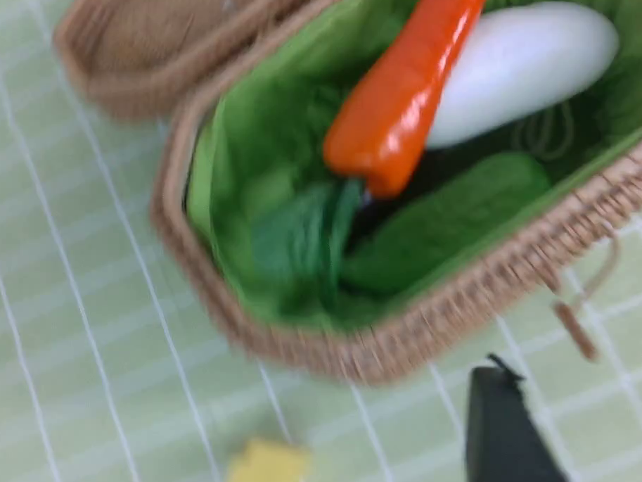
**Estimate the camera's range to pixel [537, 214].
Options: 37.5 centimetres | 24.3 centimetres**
24.3 centimetres

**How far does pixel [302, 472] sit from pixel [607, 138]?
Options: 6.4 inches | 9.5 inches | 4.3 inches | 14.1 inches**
9.5 inches

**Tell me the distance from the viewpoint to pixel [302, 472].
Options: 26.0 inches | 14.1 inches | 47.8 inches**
14.1 inches

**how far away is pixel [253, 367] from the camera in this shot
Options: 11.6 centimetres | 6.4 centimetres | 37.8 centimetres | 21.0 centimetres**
37.8 centimetres

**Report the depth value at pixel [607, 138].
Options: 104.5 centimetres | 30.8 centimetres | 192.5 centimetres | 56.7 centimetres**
30.8 centimetres

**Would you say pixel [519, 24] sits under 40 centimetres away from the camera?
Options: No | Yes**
Yes

